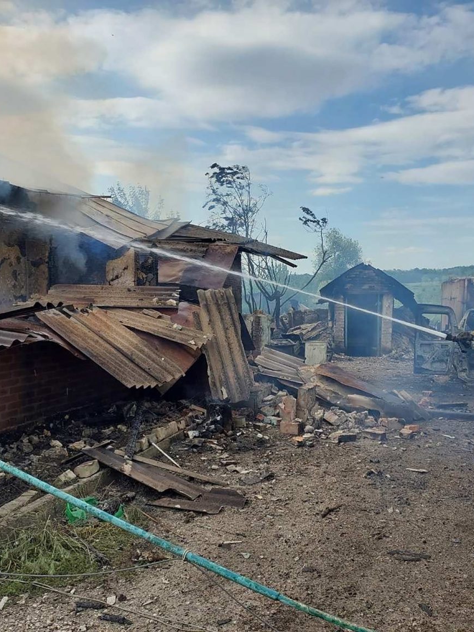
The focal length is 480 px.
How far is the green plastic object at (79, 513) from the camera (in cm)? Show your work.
Endpoints: (64, 513), (98, 502)
True size ≈ 30.7 cm
Size in the image = √((98 - 64)² + (513 - 502)²) = 36 px
Distance from the camera = focal length × true size / size in the image = 480 × 30.7 / 36 = 409.3 cm
